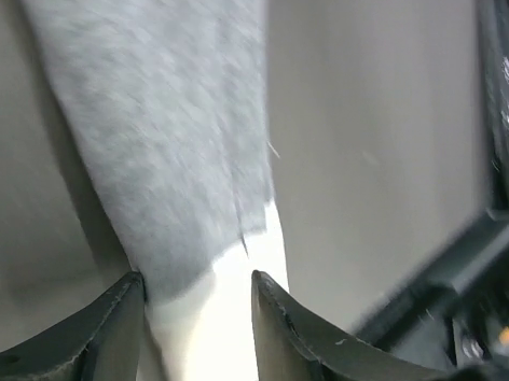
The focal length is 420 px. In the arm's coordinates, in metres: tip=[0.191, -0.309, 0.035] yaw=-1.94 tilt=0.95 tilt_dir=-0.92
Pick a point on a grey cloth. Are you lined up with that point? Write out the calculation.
Grey cloth: at (152, 52)
Going straight down, the gripper lands at: (170, 273)
Gap right in the image ~ -0.006 m
Gap up in the image ~ 0.081 m
Image right, in the arm's axes = (cos(yaw), sin(yaw)) = (cos(-1.94), sin(-1.94)) = (-0.361, -0.933)
Image up, in the arm's axes = (-sin(yaw), cos(yaw)) = (0.933, -0.361)
Move = gap right * image right + gap up * image up = -0.006 * (-0.361, -0.933) + 0.081 * (0.933, -0.361) = (0.078, -0.024) m
Goal = tip + move = (0.191, -0.309) + (0.078, -0.024) = (0.269, -0.333) m
Length of the move = sqrt(0.078**2 + (-0.024)**2) = 0.082 m
Lined up (within 0.02 m)? 0.082 >= 0.02, so no
